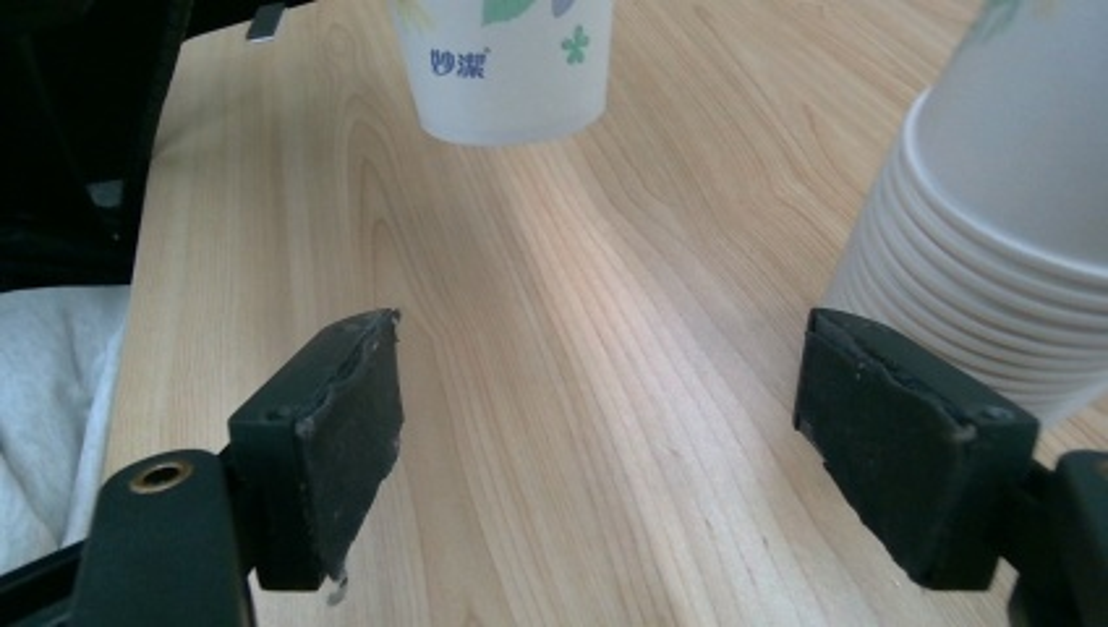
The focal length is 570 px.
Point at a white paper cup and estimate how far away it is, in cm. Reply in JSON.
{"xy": [505, 58], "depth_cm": 13.2}
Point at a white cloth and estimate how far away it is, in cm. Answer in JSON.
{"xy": [64, 322], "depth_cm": 28.0}
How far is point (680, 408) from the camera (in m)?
0.206
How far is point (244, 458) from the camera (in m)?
0.066
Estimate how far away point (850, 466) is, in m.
0.084
